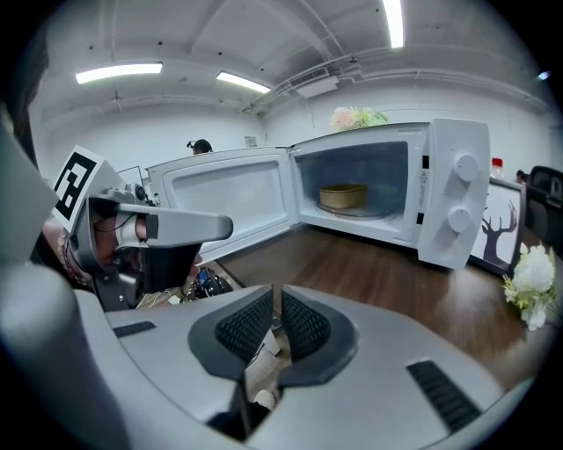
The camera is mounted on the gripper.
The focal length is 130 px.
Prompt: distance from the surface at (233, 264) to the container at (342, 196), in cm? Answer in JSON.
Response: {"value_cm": 35.2}

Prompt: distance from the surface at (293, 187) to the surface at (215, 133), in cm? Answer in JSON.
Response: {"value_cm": 375.2}

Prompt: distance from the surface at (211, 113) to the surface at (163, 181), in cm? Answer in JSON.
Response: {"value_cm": 403.2}

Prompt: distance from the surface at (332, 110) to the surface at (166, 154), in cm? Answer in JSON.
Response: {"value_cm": 404.5}

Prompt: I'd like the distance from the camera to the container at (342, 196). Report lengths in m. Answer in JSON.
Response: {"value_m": 0.372}

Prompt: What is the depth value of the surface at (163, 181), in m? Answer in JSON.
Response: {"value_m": 0.209}

